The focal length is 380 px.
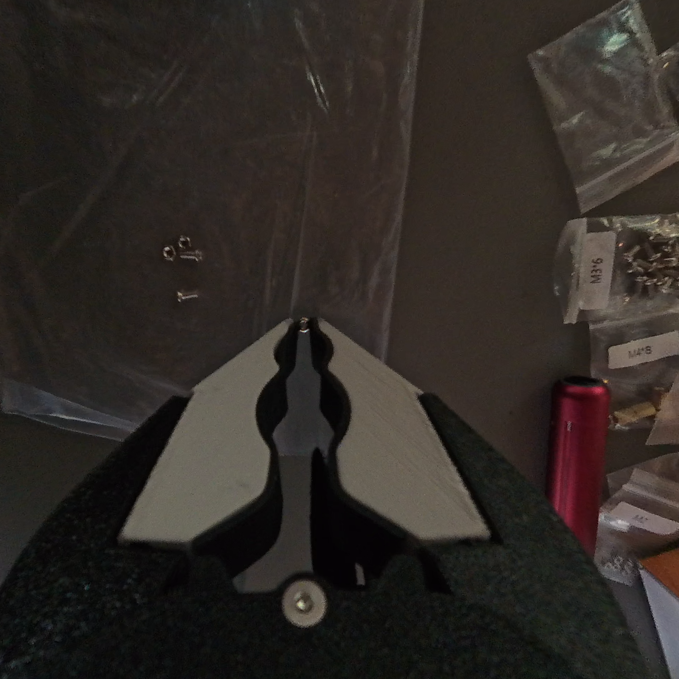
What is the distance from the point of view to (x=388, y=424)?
0.086 metres

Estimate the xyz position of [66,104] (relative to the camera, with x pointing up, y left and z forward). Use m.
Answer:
(0.088, 0.104, 0.141)

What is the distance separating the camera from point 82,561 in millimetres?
55

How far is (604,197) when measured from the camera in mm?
161

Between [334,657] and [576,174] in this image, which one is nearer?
[334,657]

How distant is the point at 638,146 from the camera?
0.157 meters

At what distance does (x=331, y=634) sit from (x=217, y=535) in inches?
0.98

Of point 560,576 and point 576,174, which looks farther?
point 576,174

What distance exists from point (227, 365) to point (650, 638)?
0.868ft

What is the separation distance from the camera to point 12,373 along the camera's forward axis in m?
0.158

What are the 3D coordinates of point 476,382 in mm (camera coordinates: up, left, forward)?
(-20, -60, 173)

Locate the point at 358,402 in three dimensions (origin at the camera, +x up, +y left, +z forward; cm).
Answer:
(-1.6, -0.4, 9.3)

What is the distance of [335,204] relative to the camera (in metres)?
0.155

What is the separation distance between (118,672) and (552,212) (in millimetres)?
185

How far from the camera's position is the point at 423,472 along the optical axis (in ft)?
0.246

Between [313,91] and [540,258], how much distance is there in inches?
4.34

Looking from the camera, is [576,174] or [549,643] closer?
[549,643]

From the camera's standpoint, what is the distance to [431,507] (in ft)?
0.224

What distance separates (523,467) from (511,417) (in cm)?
2.6

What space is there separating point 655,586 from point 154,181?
0.286 metres

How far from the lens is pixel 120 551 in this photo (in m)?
0.057
